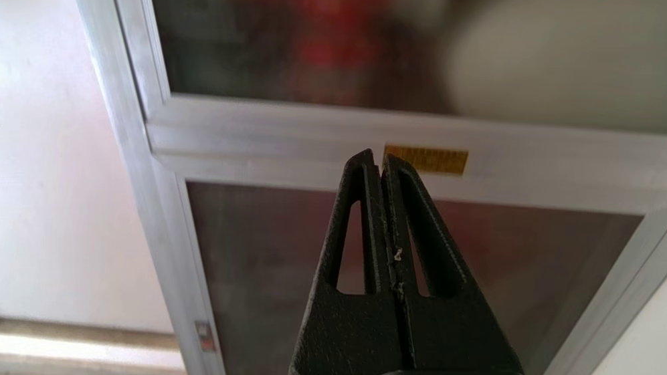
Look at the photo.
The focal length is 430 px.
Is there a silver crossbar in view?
yes

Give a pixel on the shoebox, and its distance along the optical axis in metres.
shoebox not found

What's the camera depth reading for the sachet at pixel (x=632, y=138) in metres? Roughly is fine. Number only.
not visible

